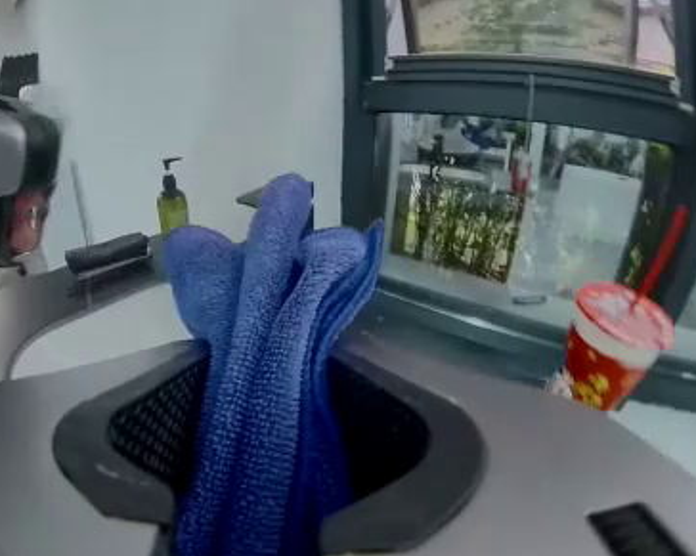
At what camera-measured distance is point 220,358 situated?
0.298 feet

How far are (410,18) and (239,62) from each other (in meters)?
0.44

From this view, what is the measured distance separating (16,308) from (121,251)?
21.0 centimetres

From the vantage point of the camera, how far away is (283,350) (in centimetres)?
8.7

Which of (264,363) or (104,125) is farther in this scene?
(104,125)

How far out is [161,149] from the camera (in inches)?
25.77

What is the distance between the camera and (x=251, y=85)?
1.536 feet

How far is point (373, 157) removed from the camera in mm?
748

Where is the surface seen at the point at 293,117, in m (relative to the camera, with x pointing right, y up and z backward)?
(-0.096, 0.311, -0.498)

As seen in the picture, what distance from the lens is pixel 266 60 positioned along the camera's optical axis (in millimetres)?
436

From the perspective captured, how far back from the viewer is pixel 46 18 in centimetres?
65.0

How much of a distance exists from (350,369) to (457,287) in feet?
3.25

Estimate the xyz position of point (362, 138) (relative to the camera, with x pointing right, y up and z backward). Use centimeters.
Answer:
(4.8, 34.0, -67.2)

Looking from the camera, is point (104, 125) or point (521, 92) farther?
point (104, 125)

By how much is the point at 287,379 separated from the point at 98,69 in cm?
133.4

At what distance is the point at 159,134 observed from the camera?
2.068 feet

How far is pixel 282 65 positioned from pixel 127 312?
520 mm

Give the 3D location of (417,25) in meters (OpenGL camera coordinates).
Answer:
(0.209, 0.579, -0.539)

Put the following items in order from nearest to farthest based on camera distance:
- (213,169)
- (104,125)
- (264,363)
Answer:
1. (264,363)
2. (213,169)
3. (104,125)

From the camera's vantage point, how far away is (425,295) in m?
0.99

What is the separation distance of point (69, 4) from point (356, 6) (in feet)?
4.88

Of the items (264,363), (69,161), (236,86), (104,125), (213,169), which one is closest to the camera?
(264,363)

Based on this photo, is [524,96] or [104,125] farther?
[104,125]
